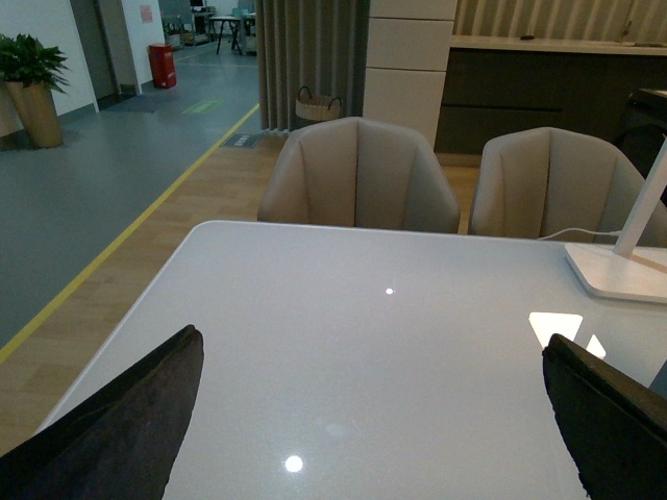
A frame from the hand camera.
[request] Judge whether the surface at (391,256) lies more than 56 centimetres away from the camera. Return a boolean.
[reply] True
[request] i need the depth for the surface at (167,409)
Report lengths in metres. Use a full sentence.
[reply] The estimated depth of the surface at (167,409) from the camera is 0.082 metres.
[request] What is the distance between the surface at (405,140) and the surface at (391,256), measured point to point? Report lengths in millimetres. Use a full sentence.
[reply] From the surface at (405,140) to the surface at (391,256) it is 283 millimetres.
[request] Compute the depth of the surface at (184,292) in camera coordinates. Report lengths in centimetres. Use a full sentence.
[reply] The distance between the lens and the surface at (184,292) is 66.9 centimetres.
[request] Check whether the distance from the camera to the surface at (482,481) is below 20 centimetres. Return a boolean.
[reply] False
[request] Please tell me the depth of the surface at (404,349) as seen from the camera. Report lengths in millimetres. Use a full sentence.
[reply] The distance from the camera to the surface at (404,349) is 574 millimetres.
